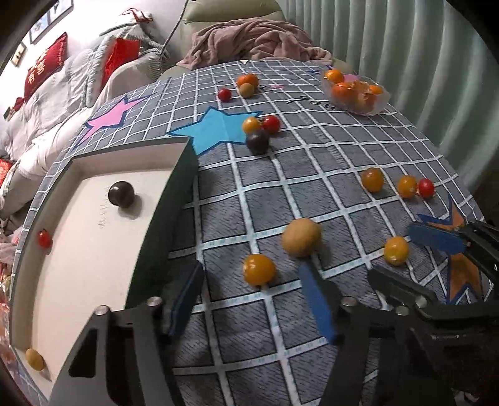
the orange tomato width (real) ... 2.1 centimetres
